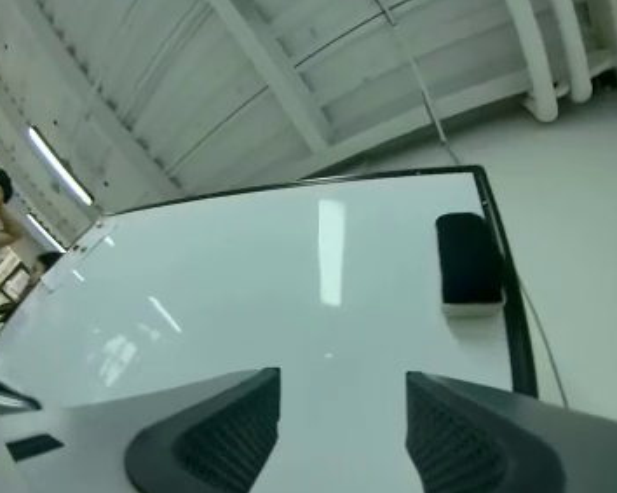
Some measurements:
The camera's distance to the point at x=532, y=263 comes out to 53 cm.
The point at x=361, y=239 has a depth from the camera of 34 cm.
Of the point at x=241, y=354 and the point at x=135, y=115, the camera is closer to the point at x=241, y=354.
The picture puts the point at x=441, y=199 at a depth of 34 cm.
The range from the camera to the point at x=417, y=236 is 31 cm.
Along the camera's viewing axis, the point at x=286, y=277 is 33 cm out.
